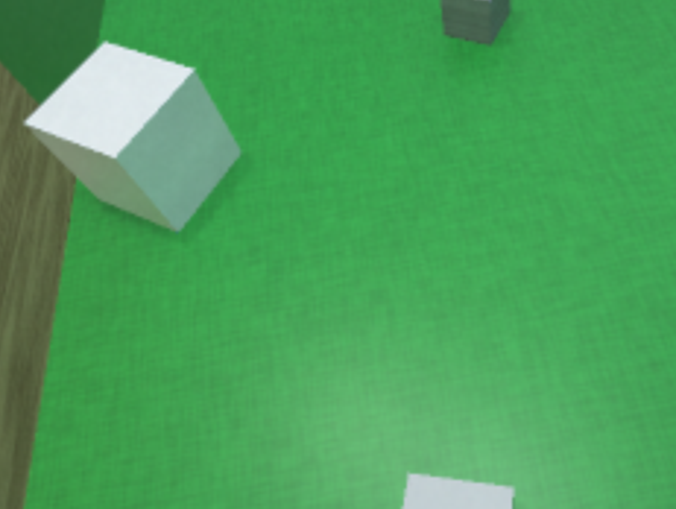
Of the point at [241, 83] and the cube at pixel [475, 1], the one nearer the lens is the cube at pixel [475, 1].
Of the point at [136, 381] and the point at [42, 13], the one nearer the lens is the point at [136, 381].
Of the point at [376, 188] and the point at [636, 396], the one nearer the lens is the point at [636, 396].
The point at [241, 83] and the cube at pixel [475, 1] sit about 152 millimetres from each other.
